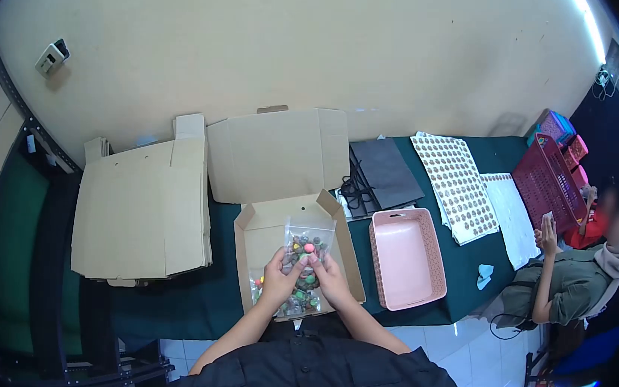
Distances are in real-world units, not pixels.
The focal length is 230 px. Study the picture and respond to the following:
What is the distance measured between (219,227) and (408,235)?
64.1 centimetres

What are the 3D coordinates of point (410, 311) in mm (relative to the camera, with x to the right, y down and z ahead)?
(320, 372, 604)

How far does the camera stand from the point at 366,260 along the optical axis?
71.9cm

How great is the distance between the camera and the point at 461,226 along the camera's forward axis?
765mm

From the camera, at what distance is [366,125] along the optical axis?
868mm

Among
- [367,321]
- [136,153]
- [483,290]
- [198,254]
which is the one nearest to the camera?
[367,321]

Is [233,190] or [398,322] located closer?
[398,322]

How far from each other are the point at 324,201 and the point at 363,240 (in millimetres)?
190

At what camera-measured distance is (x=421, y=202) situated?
80.7cm

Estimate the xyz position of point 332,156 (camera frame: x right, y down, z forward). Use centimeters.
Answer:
(8.1, -12.8, 79.0)

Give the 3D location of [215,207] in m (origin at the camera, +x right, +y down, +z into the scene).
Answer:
(-0.325, 0.048, 0.748)

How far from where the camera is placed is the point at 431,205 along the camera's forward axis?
2.628 ft

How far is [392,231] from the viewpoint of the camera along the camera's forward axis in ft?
2.38

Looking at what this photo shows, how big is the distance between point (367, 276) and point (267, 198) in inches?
16.94

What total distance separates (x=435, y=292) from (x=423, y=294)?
1.77 inches

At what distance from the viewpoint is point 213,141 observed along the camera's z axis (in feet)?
2.27

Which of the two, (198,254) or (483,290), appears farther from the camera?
(483,290)

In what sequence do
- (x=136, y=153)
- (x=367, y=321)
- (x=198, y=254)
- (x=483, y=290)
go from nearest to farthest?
(x=367, y=321) → (x=198, y=254) → (x=136, y=153) → (x=483, y=290)

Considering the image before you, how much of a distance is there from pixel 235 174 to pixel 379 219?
1.659 ft

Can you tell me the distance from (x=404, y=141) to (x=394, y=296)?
2.174 ft

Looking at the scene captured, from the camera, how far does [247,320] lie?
377 millimetres

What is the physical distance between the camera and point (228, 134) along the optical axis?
701mm

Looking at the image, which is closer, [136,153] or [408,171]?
[136,153]
